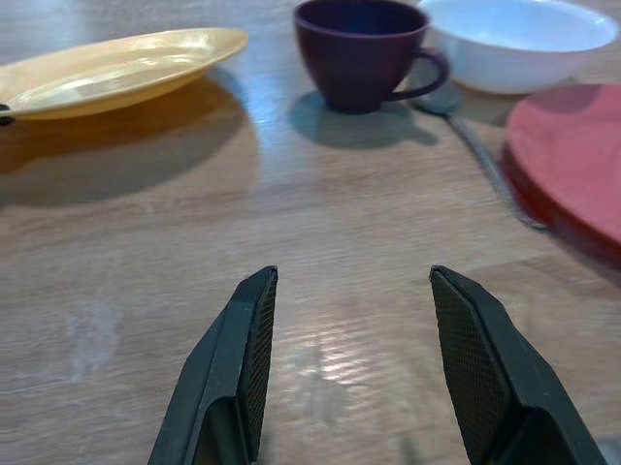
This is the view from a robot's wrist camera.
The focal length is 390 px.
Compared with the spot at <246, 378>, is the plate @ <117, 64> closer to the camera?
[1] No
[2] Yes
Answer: [1] No
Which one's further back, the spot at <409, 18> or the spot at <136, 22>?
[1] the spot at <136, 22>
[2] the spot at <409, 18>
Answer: [1] the spot at <136, 22>
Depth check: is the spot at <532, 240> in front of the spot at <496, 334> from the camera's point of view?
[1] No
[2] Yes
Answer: [1] No
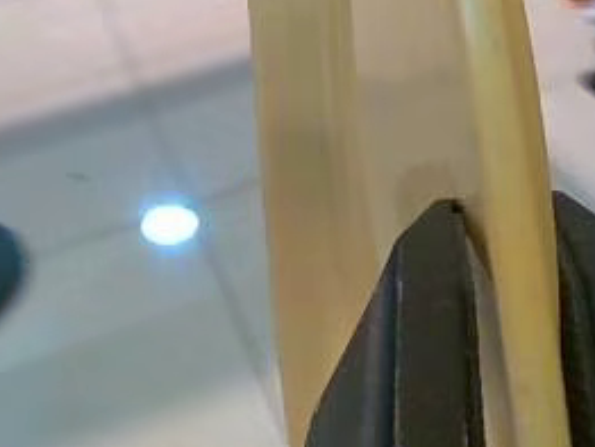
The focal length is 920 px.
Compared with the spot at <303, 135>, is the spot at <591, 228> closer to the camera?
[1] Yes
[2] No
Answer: [1] Yes
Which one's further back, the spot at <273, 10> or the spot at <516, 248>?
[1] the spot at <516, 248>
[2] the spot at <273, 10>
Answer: [2] the spot at <273, 10>
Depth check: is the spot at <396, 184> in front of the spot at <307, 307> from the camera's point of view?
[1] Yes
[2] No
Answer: [1] Yes
